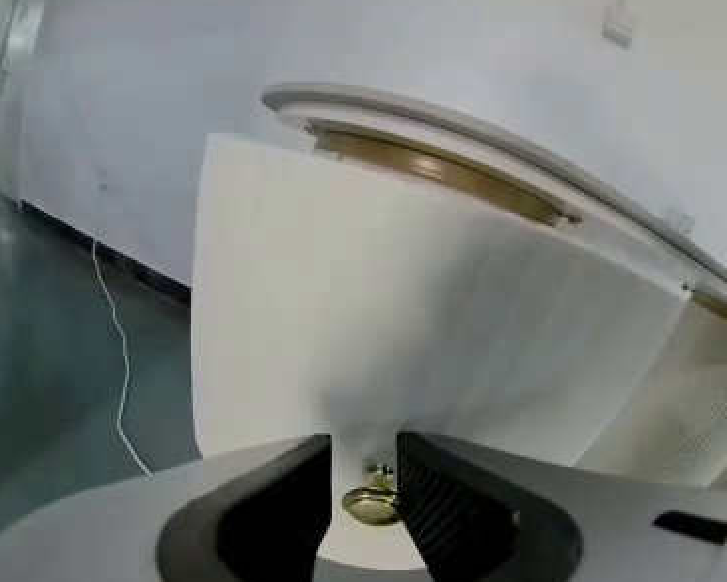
What's the camera's distance to point (100, 380)? In cm, please. Tell me briefly. 69.4 cm, roughly.
What's the camera's distance to point (368, 324)? In cm, please. Tell me briefly. 10.4 cm, roughly.
What's the camera's distance to point (416, 70)? In cm, please. Tell me briefly. 69.7 cm, roughly.
What's the camera's distance to point (392, 306)? In cm, please. Tell me briefly. 10.4 cm, roughly.
What's the camera's distance to point (267, 134)? In cm, please. Tell me briefly. 84.9 cm, roughly.
